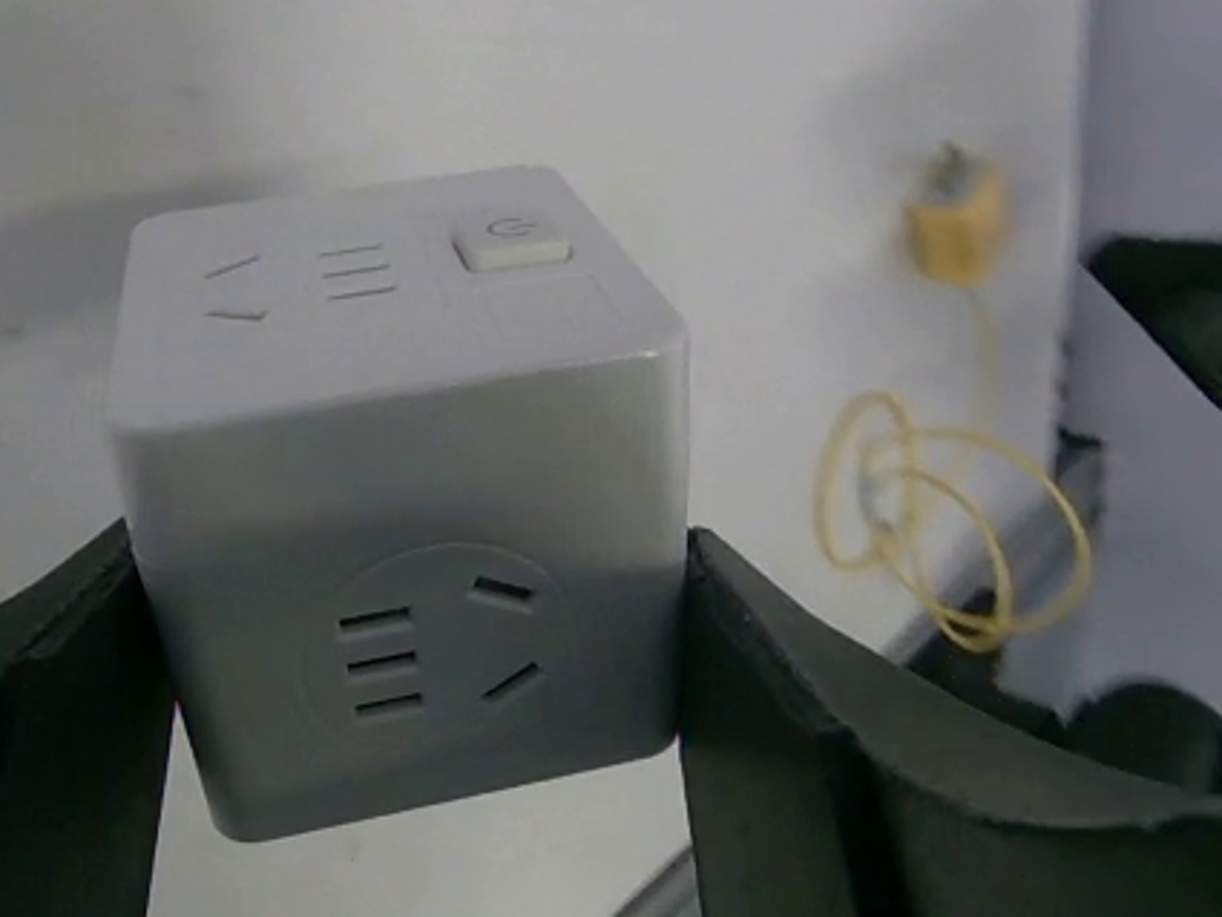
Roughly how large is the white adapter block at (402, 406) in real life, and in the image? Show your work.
Actual size ≈ 7.8 cm
Edges: (360, 191), (480, 792)
Apparent size = √((480 − 360)² + (792 − 191)²) = 613 px
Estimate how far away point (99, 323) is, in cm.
23.8
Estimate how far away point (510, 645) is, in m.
0.125
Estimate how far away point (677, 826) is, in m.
0.450
